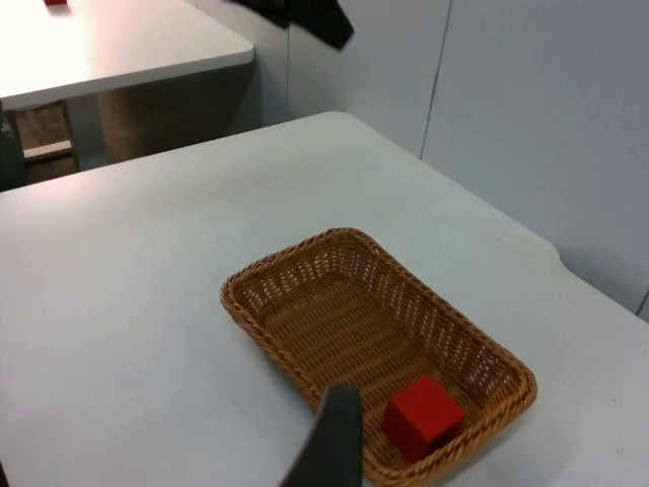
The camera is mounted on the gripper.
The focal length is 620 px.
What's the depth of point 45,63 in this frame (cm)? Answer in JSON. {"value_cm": 116.7}
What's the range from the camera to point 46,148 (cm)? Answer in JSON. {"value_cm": 210.5}
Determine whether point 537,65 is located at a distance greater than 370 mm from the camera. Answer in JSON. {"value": true}
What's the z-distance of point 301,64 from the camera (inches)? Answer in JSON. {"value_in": 47.2}
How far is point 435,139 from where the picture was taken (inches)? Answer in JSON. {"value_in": 38.1}
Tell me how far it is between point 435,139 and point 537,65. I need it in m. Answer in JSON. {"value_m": 0.217}
